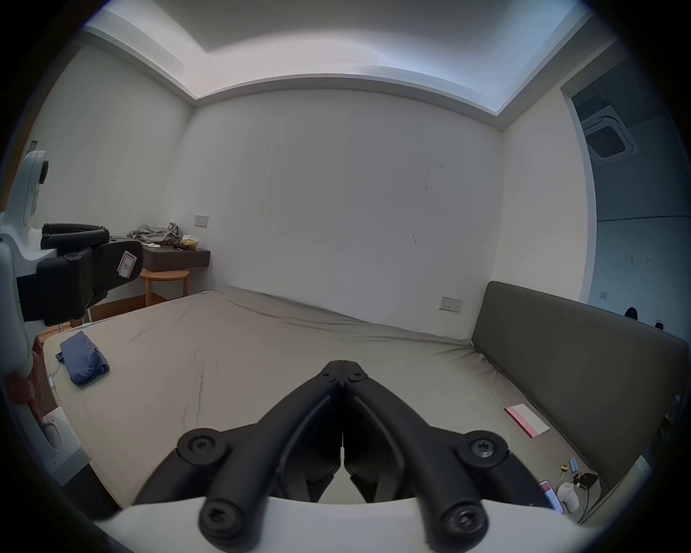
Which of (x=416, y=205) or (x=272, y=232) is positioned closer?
(x=416, y=205)

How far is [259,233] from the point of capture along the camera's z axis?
4.792 feet

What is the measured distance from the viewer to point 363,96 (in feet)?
4.126

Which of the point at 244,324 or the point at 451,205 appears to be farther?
the point at 451,205

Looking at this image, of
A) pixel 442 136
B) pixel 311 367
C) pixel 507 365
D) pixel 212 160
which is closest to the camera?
pixel 311 367

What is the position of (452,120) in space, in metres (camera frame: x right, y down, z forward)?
(0.883, -1.289, 1.208)

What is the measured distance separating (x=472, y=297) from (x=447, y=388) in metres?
0.872

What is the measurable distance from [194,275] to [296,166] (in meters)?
1.331

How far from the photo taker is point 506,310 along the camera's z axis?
3.279 feet

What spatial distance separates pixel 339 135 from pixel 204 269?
63.11 inches

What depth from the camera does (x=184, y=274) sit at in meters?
1.141

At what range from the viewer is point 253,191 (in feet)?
4.700

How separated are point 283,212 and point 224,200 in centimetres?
60.3

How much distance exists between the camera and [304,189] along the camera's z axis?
1392mm

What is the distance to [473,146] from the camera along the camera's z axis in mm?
1218

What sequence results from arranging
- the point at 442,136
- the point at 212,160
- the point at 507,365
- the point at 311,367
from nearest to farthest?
the point at 311,367
the point at 507,365
the point at 442,136
the point at 212,160

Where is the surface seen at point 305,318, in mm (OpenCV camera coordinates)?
(-252, 257, 1244)

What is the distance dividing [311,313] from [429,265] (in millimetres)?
884

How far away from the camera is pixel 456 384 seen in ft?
2.495

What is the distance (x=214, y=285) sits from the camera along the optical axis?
5.085 feet

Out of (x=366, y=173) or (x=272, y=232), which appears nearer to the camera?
(x=366, y=173)

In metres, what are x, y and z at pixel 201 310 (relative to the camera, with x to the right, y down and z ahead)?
(-0.801, 0.187, 0.945)

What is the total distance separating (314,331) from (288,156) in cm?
130.0
